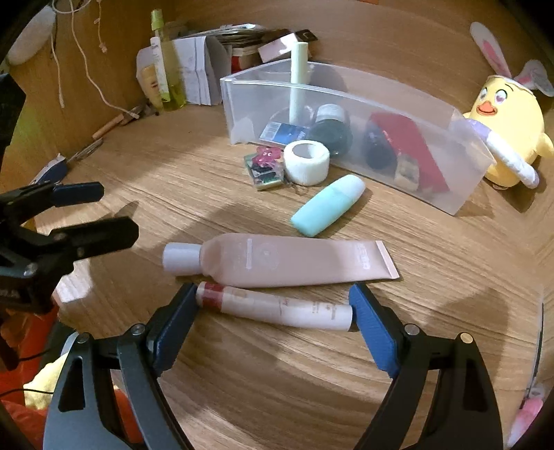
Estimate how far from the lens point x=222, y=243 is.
From where the picture was taken, point x=222, y=243 is about 124 mm away.
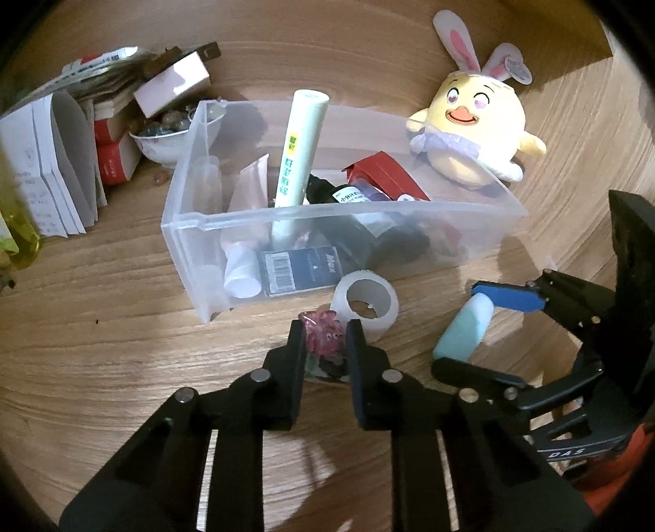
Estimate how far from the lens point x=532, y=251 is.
From where the picture was taken, point x=532, y=251 is about 272 mm away.
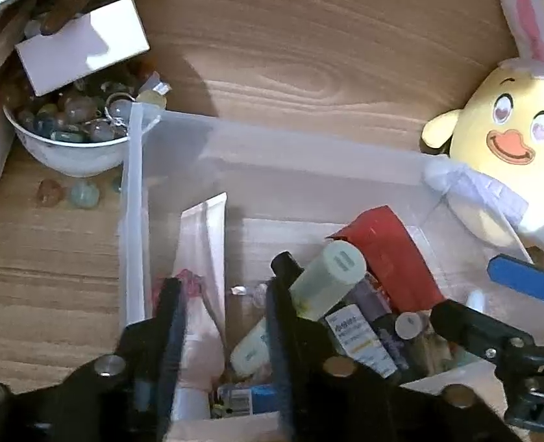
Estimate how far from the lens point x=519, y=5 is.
From where the picture was taken, point x=519, y=5 is about 280 mm away.
